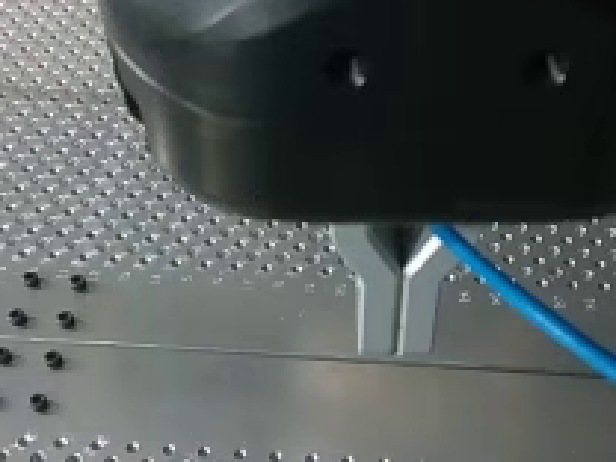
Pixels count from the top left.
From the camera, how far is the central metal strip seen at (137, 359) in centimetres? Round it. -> 54
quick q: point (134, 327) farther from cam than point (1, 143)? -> no
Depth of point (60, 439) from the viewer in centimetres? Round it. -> 50
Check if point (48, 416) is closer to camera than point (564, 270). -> yes
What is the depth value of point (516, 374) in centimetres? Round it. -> 53
